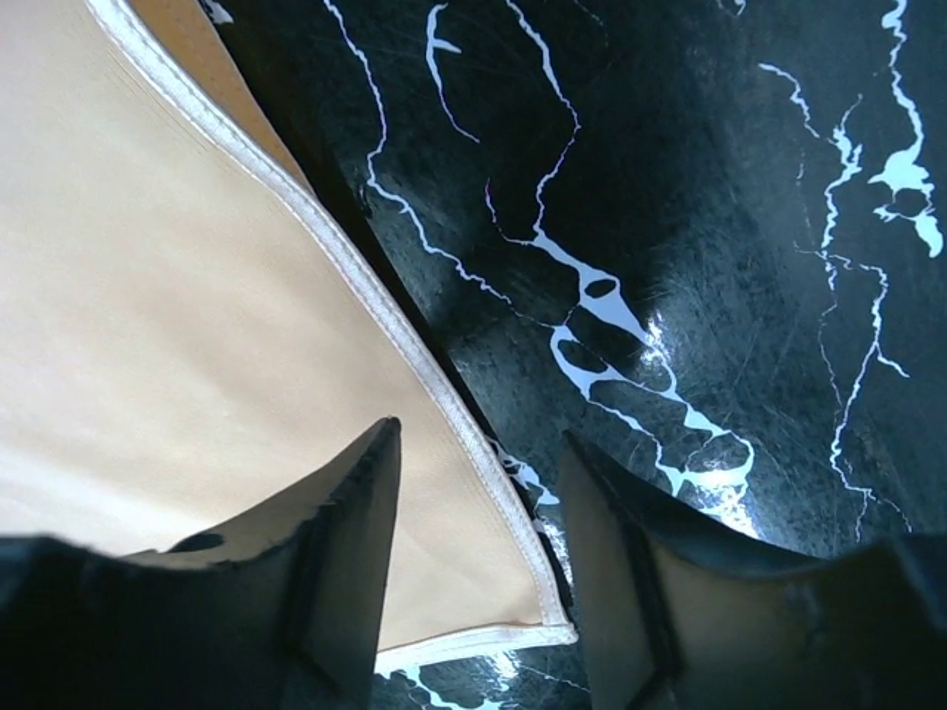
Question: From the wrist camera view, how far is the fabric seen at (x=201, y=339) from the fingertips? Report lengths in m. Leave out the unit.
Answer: 0.083

